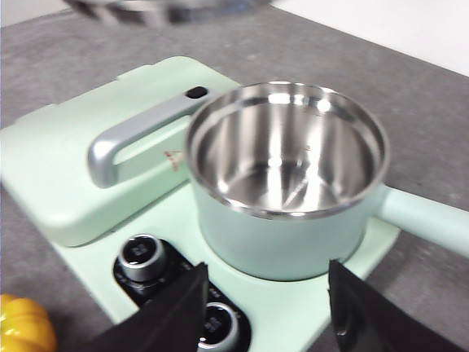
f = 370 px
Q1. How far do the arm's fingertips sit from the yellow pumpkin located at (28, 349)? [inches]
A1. 9.6

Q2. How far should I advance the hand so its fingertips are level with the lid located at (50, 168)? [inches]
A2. 8.2

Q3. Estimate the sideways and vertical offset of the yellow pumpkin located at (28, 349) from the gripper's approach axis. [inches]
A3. left by 6.9, down by 5.3

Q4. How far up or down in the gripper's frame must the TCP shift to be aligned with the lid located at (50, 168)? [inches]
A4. down by 1.3

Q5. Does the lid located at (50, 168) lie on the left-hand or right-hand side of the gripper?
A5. left

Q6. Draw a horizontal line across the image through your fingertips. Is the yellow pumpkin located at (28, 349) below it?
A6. yes

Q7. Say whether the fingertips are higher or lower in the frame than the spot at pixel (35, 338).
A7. higher

